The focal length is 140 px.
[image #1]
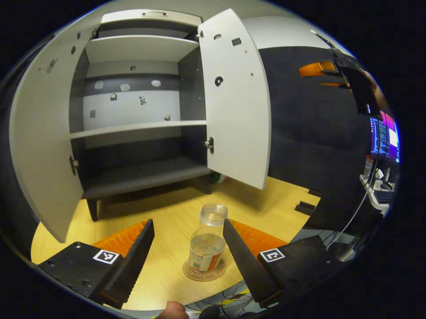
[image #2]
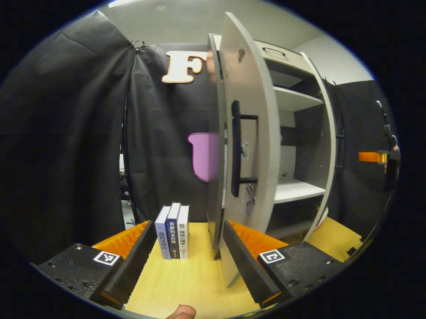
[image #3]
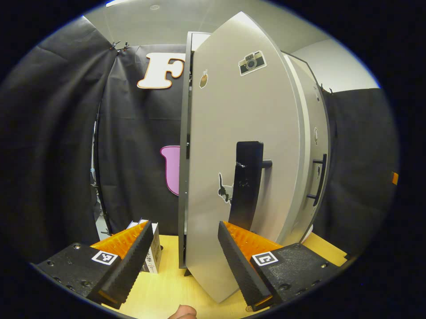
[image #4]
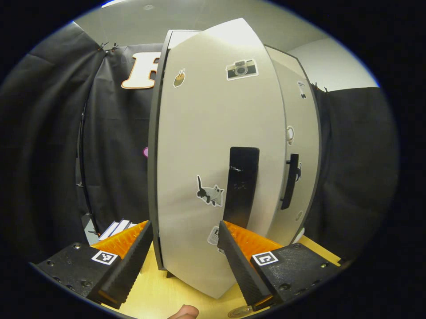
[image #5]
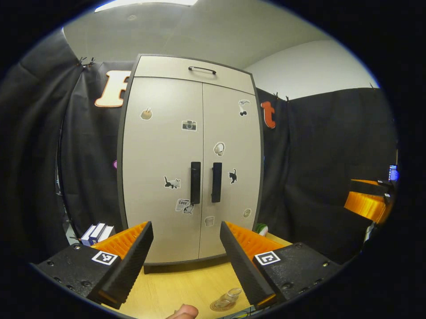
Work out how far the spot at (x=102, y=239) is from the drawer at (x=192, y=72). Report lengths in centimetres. 81.2cm
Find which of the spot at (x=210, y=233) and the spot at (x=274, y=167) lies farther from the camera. the spot at (x=274, y=167)
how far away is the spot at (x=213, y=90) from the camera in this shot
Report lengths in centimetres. 45.8cm
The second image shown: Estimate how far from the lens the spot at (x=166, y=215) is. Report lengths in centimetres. 46.3cm
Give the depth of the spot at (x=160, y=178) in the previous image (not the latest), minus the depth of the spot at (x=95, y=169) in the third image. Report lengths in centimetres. -22.8cm
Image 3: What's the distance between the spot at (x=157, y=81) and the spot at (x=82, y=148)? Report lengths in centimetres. 51.3cm
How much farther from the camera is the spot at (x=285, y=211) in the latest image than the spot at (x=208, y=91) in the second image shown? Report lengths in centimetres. 31.7cm
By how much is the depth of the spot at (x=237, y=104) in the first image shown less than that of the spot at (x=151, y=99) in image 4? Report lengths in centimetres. 20.6cm
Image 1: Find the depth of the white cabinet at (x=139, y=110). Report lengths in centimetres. 57.2cm
